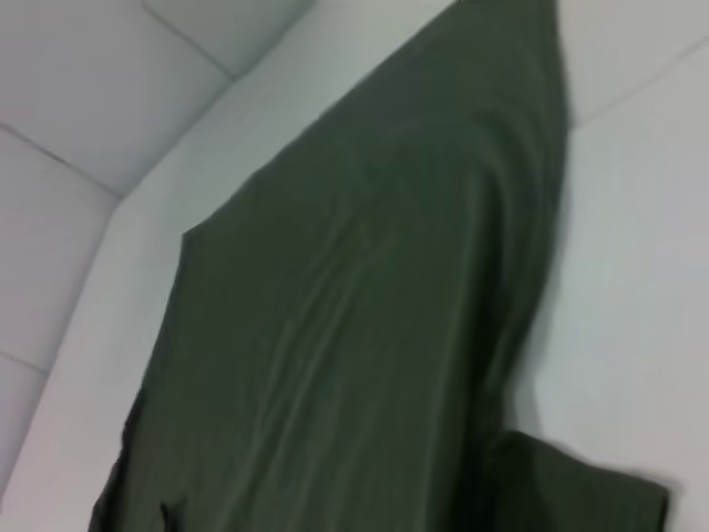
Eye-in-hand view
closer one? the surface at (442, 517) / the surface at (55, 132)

the surface at (442, 517)

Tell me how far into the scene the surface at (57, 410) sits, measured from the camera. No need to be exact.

907 millimetres

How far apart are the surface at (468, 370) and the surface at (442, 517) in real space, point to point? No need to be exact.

73 millimetres

